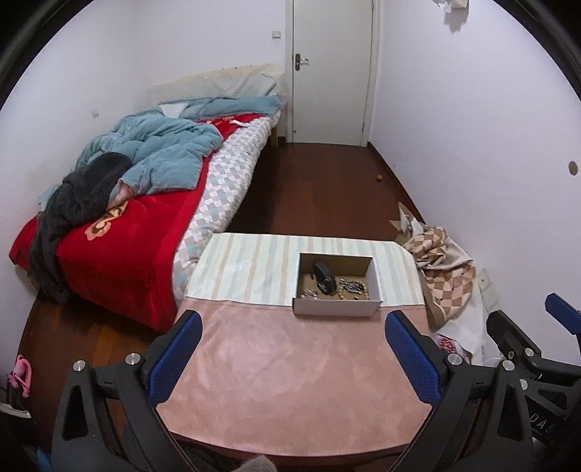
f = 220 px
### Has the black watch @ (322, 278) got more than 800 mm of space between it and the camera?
No

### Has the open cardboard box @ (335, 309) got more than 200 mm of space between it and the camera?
Yes

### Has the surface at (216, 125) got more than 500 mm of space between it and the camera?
Yes

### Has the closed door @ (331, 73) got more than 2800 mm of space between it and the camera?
No

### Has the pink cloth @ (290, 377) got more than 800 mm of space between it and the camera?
No

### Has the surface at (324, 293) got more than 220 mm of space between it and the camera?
Yes

